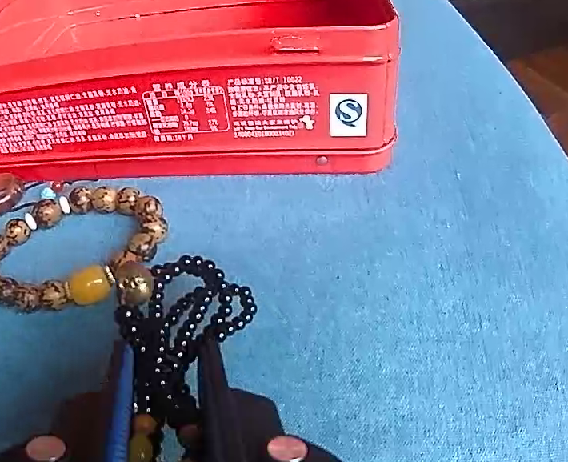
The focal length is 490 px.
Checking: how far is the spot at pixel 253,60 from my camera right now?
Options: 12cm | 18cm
18cm
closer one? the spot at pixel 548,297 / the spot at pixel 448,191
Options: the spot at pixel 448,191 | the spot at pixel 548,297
the spot at pixel 548,297
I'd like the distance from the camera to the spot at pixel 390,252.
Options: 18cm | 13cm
18cm
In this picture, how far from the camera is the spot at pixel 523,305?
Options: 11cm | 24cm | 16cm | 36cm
16cm
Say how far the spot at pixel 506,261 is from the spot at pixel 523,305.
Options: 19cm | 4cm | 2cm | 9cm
2cm
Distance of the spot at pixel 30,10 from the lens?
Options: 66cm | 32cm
32cm
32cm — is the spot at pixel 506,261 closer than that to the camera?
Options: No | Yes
Yes
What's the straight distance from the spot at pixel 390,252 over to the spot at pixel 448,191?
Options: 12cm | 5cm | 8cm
5cm
